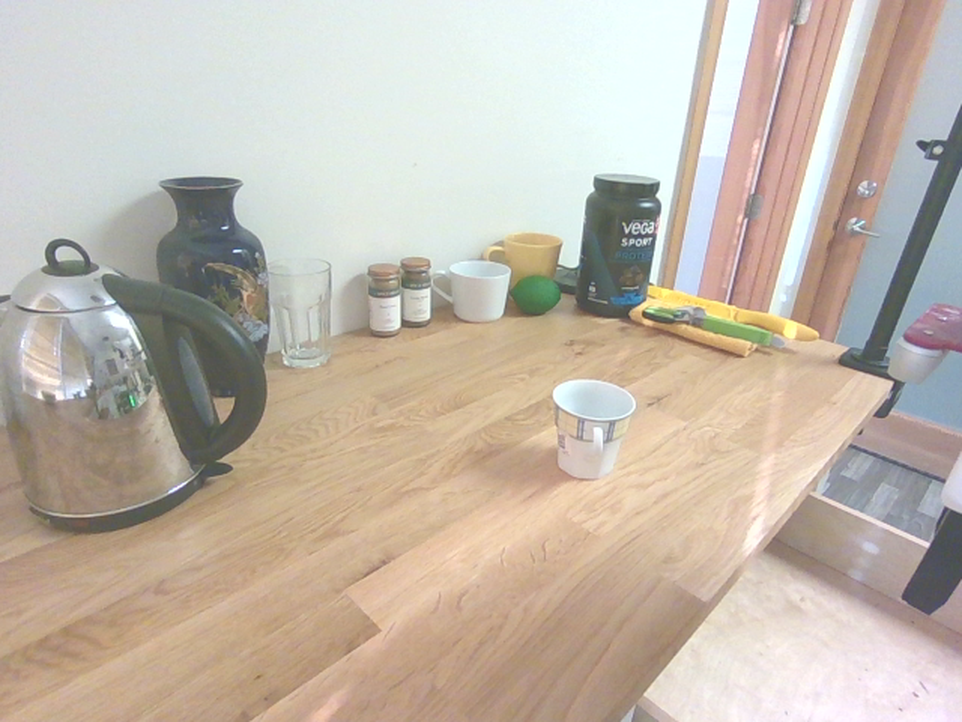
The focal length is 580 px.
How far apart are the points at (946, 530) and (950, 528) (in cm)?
0.3
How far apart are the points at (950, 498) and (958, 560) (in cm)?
7.6
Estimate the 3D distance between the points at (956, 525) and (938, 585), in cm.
5.1
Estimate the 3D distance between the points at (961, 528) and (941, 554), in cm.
2.5
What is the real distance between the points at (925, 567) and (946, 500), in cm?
8.6
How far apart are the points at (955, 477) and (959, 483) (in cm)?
0.3
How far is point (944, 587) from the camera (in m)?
0.368
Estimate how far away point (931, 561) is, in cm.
36.8
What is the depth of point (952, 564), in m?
0.359
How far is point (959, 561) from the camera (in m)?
0.355
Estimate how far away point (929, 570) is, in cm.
37.1
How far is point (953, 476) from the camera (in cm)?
30.8
